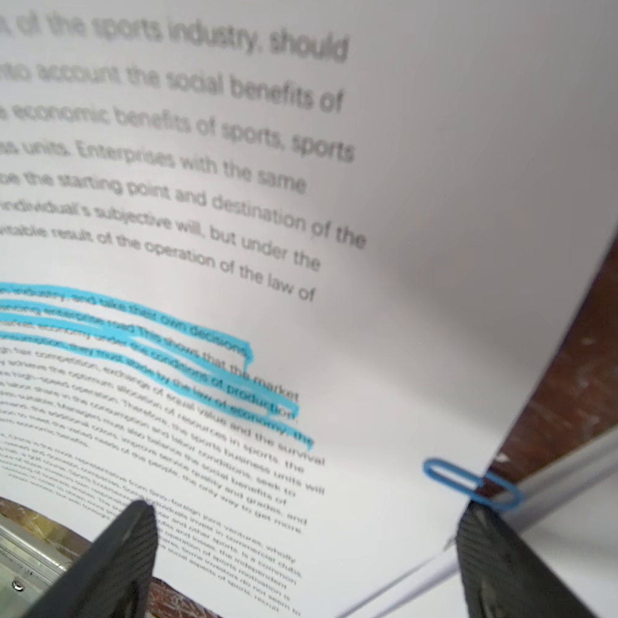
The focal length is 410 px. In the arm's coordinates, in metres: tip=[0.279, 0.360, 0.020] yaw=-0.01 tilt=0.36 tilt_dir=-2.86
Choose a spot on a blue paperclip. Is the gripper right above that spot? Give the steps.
Blue paperclip: pixel (434, 463)
Where the gripper would land: (323, 473)
Error right in the image: about 0.024 m
Error up in the image: about 0.016 m
Image right, in the arm's axes = (cos(yaw), sin(yaw)) = (cos(-0.01), sin(-0.01)) = (1.000, -0.010)
Image up, in the arm's axes = (-sin(yaw), cos(yaw)) = (0.010, 1.000)
Move = error right * image right + error up * image up = 0.024 * (1.000, -0.010) + 0.016 * (0.010, 1.000) = (0.024, 0.016) m
Target = tip + move = (0.279, 0.360) + (0.024, 0.016) = (0.303, 0.376) m
Distance to move = sqrt(0.024^2 + 0.016^2) = 0.029 m
Lined up (within 0.02 m)? 0.029 >= 0.02, so no
